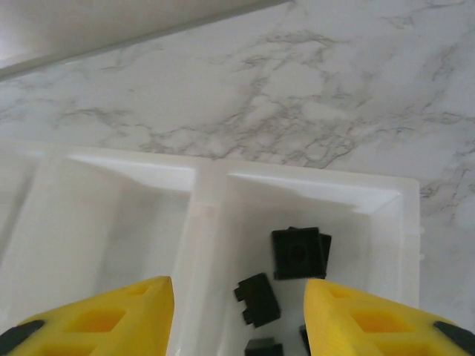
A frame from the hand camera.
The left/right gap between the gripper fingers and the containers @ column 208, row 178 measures 20 mm left.
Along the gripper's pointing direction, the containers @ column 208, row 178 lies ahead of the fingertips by 98 mm.
